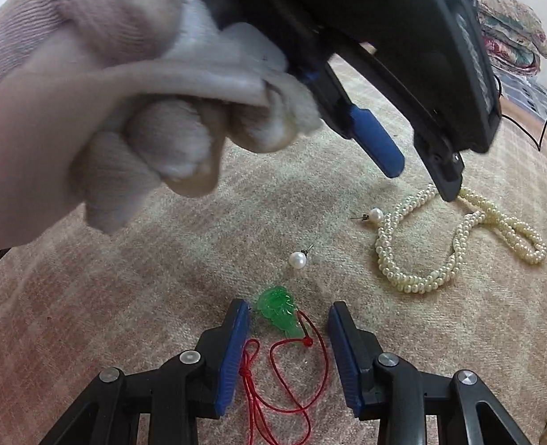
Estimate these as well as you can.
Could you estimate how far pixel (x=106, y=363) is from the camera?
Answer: 10.4 cm
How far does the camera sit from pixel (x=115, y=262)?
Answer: 14.2 cm
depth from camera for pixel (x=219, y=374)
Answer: 7.0 cm
